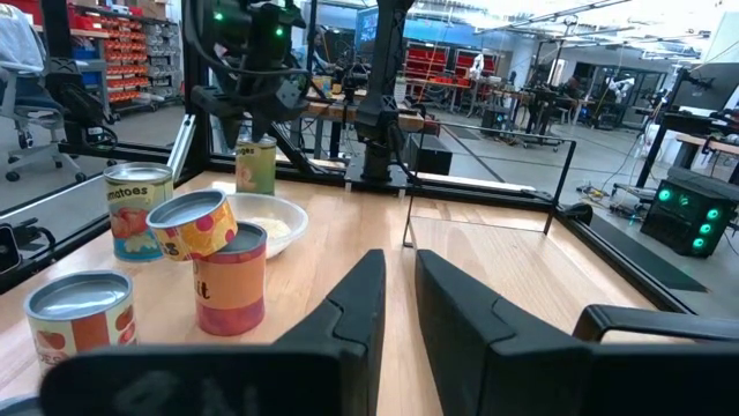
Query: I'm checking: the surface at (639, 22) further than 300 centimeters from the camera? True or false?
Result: True
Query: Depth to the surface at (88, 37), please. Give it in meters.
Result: Roughly 3.519 meters
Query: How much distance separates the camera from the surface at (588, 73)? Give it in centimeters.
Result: Roughly 439.1 centimeters
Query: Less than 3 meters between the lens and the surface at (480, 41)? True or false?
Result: False
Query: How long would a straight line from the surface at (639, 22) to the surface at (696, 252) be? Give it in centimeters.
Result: Roughly 262.1 centimeters
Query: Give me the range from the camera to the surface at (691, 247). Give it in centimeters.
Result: Roughly 300.3 centimeters
